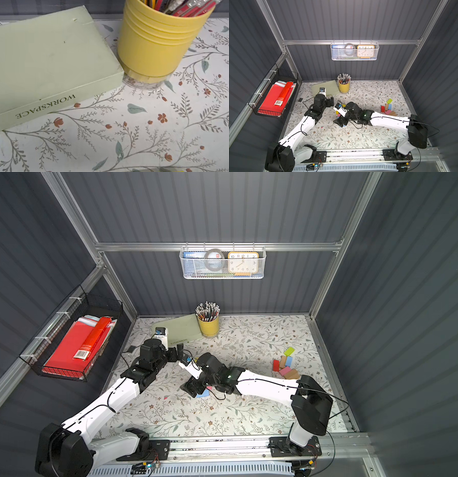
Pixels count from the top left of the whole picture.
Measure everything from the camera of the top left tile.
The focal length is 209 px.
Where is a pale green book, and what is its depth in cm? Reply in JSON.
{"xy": [25, 73], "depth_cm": 33.4}
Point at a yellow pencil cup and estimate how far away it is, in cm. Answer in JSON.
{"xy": [157, 45], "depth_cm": 28.5}
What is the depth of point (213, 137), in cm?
33.2
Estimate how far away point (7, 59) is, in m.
0.35
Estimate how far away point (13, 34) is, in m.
0.38
